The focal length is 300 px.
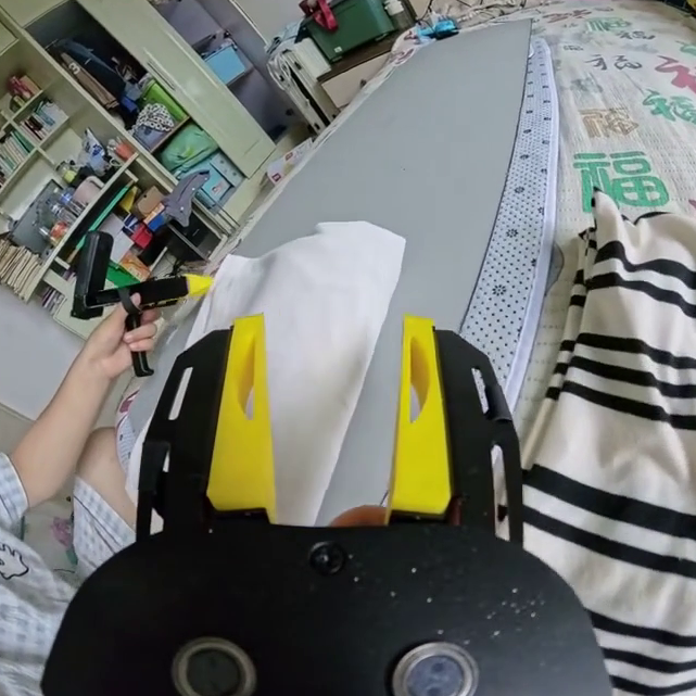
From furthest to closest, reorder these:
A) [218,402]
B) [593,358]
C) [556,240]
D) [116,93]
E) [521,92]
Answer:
1. [116,93]
2. [521,92]
3. [556,240]
4. [593,358]
5. [218,402]

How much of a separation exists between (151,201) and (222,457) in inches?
111.47

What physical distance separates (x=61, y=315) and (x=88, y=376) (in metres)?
2.23

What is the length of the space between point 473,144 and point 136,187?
9.459 feet

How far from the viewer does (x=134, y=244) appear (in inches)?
90.39

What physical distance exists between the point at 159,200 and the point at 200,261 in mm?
650

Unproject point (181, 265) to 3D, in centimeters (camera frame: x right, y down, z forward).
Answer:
(-166.5, -81.1, 271.1)

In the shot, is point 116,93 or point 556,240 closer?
point 556,240

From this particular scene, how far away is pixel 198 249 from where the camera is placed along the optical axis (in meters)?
2.28

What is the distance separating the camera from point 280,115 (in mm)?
2768

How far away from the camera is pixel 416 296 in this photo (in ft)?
0.98

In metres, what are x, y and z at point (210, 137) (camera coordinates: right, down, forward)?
(-1.219, -1.860, 2.145)

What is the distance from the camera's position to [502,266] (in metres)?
0.26

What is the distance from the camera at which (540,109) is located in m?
0.36

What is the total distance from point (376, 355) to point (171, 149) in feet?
9.45

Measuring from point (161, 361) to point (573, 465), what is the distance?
64.2cm

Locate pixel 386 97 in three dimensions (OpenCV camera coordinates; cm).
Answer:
(12.8, -76.4, 74.3)

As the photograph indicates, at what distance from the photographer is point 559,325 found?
212 millimetres

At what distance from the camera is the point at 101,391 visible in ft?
1.26

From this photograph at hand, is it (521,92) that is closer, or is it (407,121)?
(521,92)

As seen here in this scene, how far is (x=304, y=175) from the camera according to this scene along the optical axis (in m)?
0.66

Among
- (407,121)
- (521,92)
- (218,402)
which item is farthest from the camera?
(407,121)
